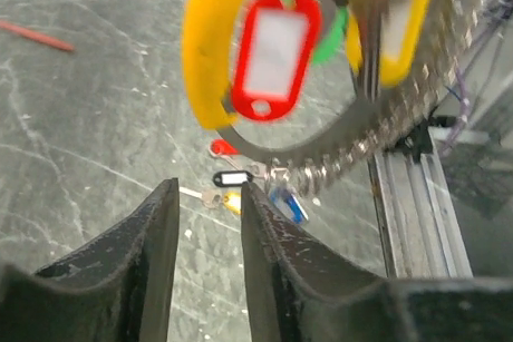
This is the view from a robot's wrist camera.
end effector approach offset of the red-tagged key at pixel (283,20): 2 centimeters.
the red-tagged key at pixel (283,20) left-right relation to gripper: Right.
